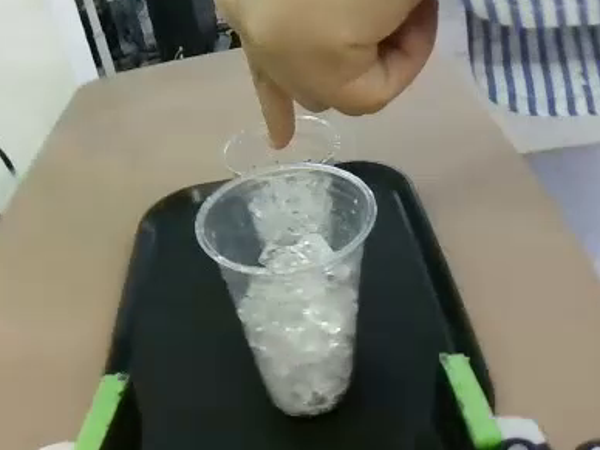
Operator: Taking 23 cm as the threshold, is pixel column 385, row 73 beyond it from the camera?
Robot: no
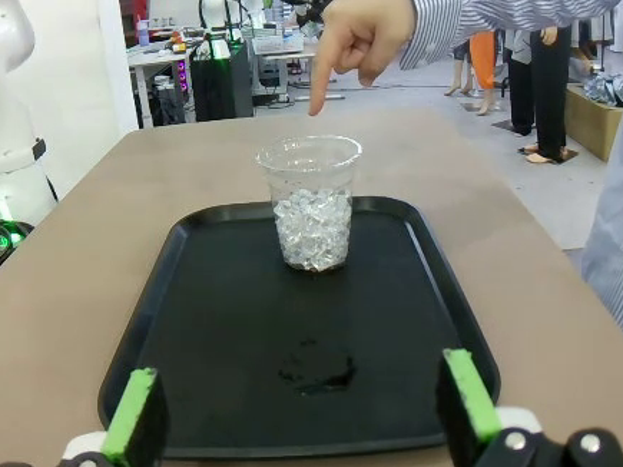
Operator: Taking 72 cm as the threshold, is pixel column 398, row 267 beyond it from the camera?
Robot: no
